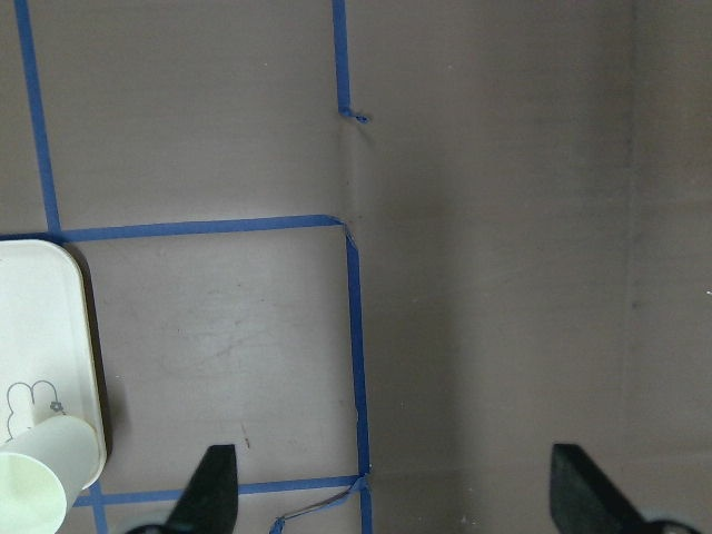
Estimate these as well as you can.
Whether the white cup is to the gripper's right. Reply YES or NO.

NO.

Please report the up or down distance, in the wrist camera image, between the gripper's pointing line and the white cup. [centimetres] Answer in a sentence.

From the hand camera's perspective, the white cup is offset from the gripper centerline by 10.7cm down.

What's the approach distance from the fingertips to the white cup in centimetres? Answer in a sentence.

Along the gripper's pointing direction, the white cup lies ahead of the fingertips by 19.8cm.

